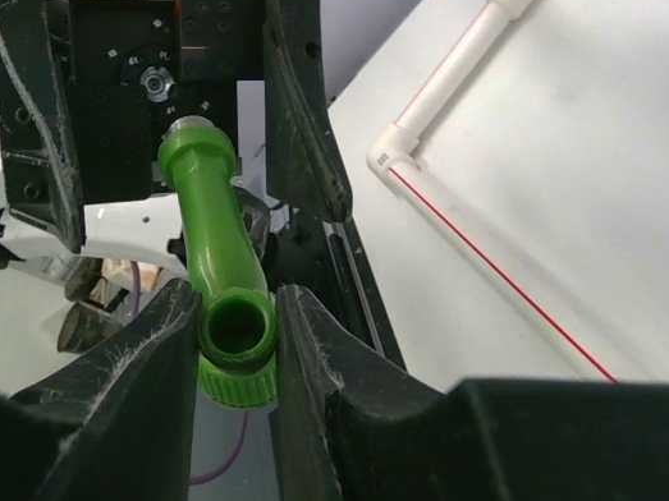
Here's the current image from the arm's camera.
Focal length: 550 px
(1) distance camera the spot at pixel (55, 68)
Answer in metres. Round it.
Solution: 0.18 metres
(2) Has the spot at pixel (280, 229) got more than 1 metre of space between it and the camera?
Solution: no
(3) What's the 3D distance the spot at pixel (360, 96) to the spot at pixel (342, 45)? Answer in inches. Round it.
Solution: 4 inches
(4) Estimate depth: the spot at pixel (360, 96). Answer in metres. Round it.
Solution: 0.64 metres
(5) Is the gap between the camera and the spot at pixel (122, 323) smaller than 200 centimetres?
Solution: yes
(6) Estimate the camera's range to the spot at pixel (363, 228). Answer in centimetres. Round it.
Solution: 55 centimetres
